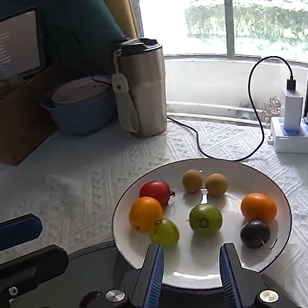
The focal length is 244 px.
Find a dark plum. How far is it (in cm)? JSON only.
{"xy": [255, 233], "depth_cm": 21.2}
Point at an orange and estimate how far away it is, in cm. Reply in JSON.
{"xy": [146, 213], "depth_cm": 23.6}
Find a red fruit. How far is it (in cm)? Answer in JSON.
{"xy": [154, 191], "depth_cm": 26.3}
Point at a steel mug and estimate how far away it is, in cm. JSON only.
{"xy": [140, 85], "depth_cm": 34.4}
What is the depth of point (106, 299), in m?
0.076
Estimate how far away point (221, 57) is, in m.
1.686
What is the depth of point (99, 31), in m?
0.327
